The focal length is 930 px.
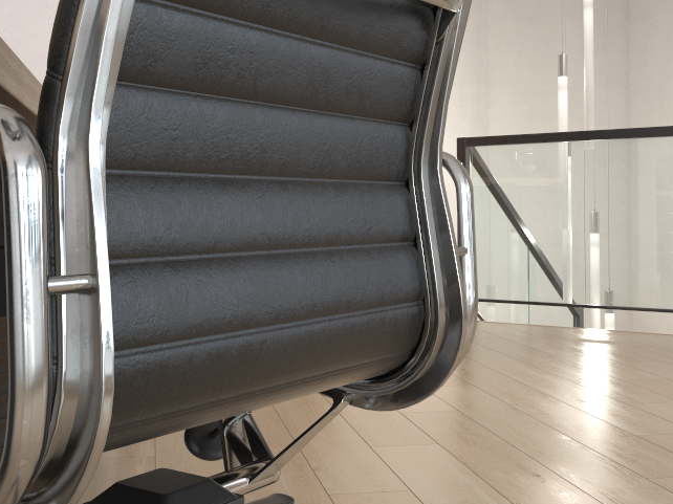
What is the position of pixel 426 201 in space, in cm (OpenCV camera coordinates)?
(9, -5, 93)

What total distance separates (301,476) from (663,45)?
623 centimetres

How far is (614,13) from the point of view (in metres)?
7.86

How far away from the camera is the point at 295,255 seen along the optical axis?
0.77 meters

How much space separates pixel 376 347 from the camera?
2.87 feet

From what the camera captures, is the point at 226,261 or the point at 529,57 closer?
the point at 226,261

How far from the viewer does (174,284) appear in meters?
0.64

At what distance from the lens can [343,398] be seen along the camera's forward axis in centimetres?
100

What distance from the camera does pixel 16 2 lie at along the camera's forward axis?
259 cm

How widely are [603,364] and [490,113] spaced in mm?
4293

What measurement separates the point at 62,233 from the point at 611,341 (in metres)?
4.07

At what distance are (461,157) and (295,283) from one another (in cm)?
447

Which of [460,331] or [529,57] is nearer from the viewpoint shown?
[460,331]

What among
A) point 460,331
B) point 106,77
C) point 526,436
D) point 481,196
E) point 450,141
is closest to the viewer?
point 106,77

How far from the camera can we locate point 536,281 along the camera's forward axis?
4.95m

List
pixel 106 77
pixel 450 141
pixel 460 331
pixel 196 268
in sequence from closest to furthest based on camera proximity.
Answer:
pixel 106 77 → pixel 196 268 → pixel 460 331 → pixel 450 141

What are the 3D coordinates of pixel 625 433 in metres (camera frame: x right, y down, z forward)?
(0.77, 0.48, 2.56)

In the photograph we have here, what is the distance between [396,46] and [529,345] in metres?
3.49

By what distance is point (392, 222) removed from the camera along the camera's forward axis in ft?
2.94

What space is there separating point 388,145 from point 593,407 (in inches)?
86.9

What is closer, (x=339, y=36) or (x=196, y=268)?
(x=196, y=268)

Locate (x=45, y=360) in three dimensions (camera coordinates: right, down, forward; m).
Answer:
(-0.16, 0.06, 0.52)

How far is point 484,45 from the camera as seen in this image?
7595 millimetres
